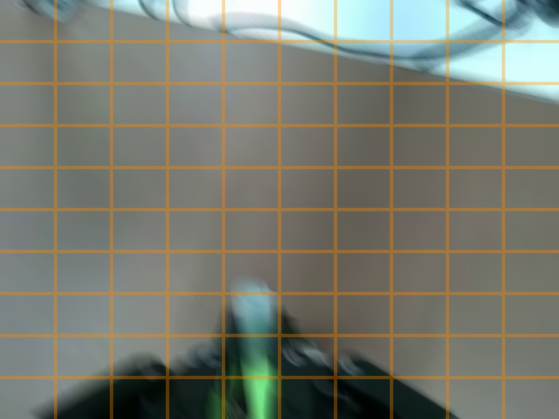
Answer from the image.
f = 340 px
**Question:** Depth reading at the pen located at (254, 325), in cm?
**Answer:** 13.2

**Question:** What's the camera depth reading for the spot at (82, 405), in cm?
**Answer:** 8.9

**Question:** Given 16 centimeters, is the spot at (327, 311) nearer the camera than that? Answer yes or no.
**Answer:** No.

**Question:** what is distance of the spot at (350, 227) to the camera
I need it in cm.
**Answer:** 32.6

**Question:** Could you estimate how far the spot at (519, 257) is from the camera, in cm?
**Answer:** 30.0

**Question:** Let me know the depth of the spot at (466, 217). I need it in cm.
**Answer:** 31.6

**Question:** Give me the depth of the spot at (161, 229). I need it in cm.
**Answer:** 34.7

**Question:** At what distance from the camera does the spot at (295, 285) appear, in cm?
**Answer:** 31.6

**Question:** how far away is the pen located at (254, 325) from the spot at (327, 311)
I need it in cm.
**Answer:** 18.7

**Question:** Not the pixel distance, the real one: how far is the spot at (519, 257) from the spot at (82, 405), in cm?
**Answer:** 34.0

